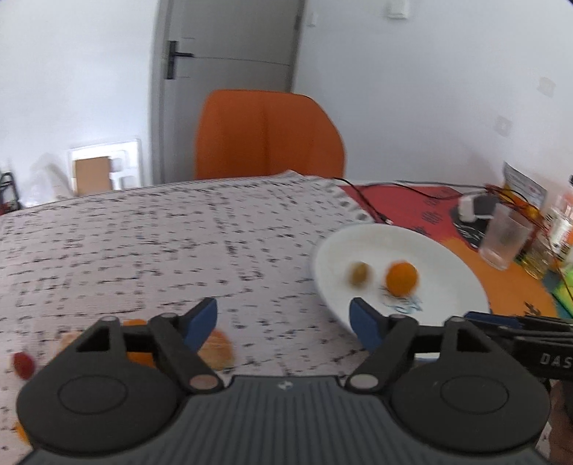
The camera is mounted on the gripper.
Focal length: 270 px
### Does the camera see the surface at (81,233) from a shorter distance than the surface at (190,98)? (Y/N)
Y

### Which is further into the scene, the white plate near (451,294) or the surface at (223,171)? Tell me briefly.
My answer is the surface at (223,171).

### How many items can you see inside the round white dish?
Two items.

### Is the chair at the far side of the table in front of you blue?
No, it's orange.

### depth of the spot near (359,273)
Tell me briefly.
It's roughly 27.5 cm from the lens.

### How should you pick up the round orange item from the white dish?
Close your fingers gently around its sides so you don't squash it, then lift it straight up.

